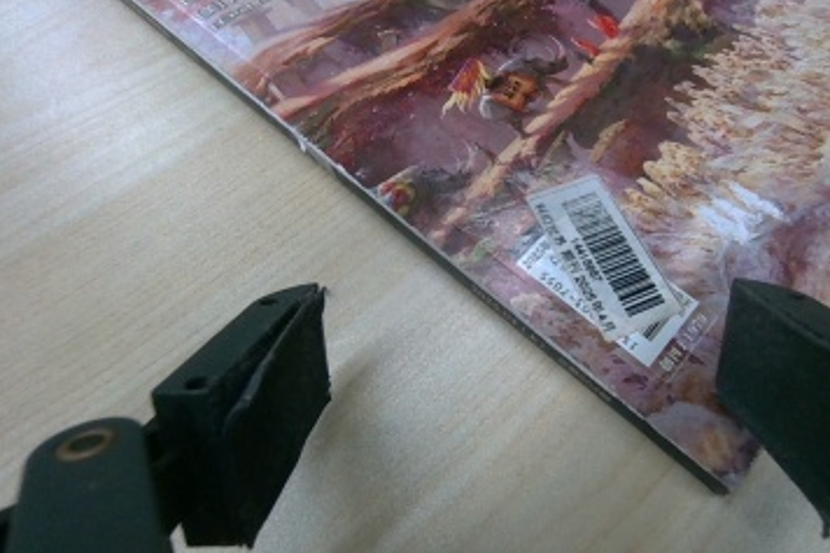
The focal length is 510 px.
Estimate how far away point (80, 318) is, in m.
0.116
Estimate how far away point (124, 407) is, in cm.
10.6
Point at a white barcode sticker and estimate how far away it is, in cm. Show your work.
Pixel: (607, 264)
Endpoints: (563, 188), (645, 327)
Size in pixels = sqrt((645 - 563)**2 + (327 - 188)**2) = 161 px
True size ~ 3.9 cm
Distance = focal length * true size / size in pixels = 510 * 3.9 / 161 = 12.4 cm
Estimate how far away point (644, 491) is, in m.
0.098
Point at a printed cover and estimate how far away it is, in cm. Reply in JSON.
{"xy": [758, 115], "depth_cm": 13.5}
